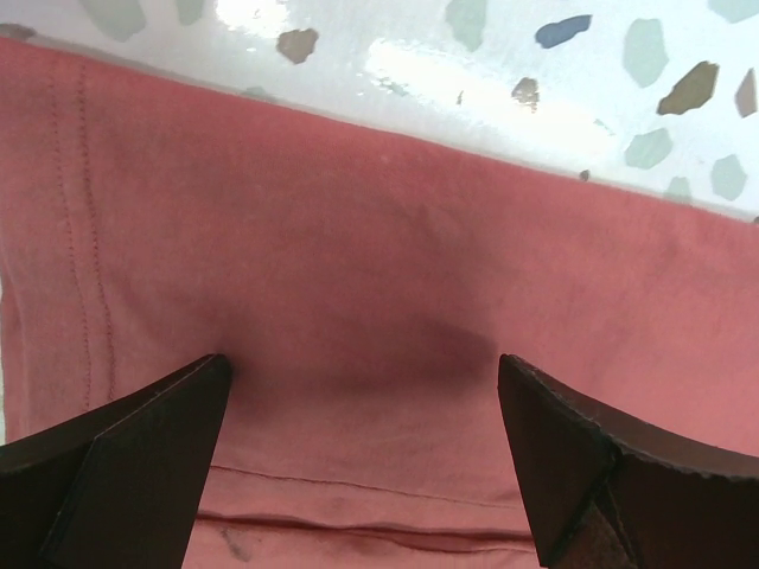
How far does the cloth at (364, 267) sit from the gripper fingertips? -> ~3.1cm
